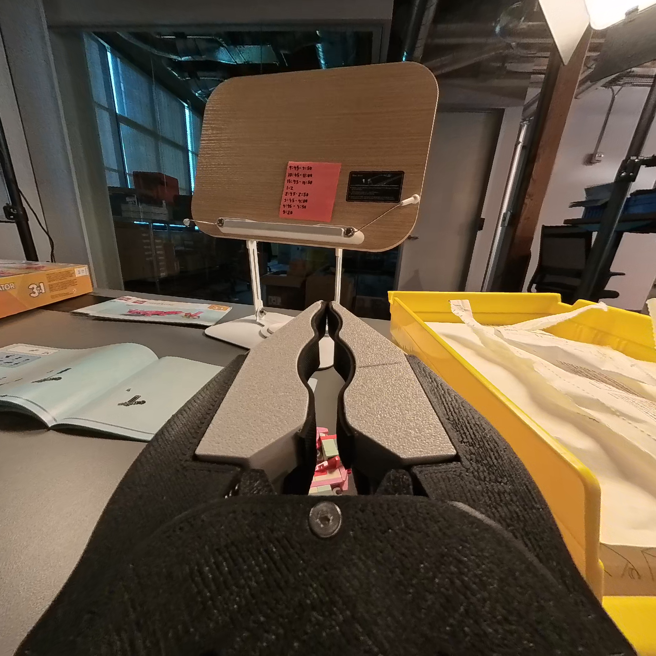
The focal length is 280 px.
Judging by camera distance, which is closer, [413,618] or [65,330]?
[413,618]

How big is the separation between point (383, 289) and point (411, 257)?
60.6 centimetres

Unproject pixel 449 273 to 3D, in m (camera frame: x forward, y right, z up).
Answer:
(3.862, 1.704, 0.760)

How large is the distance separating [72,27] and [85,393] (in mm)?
3929

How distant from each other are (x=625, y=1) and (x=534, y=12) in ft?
9.31

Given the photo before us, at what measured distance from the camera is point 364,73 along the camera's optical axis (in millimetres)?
355

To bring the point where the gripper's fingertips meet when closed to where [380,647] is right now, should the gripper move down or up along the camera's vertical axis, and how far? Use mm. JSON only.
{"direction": "down", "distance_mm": 57}

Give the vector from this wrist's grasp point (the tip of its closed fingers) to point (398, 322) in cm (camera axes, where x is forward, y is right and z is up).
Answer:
(15.1, 7.8, -0.8)

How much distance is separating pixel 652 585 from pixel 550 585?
165 millimetres

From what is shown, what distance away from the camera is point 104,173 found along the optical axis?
297.3cm

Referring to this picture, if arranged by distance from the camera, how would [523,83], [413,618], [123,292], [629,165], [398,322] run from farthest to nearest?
[523,83]
[123,292]
[629,165]
[398,322]
[413,618]

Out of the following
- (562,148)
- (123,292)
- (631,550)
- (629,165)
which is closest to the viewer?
(631,550)

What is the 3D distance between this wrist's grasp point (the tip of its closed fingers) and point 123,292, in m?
0.67

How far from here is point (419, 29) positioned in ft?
7.54

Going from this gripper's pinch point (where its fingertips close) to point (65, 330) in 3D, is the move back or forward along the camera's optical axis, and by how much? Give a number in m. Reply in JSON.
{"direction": "forward", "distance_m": 0.248}

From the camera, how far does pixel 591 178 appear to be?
3.69 m

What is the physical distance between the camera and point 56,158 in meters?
2.56

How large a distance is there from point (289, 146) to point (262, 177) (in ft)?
0.18

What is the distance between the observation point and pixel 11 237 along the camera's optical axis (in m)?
2.52

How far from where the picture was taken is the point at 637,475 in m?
0.13

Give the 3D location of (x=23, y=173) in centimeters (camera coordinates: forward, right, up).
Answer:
(254.2, -281.0, 143.1)

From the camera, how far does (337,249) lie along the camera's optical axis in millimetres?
384

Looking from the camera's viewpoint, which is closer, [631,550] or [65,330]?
[631,550]

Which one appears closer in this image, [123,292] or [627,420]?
[627,420]

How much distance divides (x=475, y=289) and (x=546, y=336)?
4.00 m

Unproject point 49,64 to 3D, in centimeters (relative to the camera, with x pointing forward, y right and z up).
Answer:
(233.2, -236.1, 223.1)

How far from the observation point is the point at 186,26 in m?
2.29
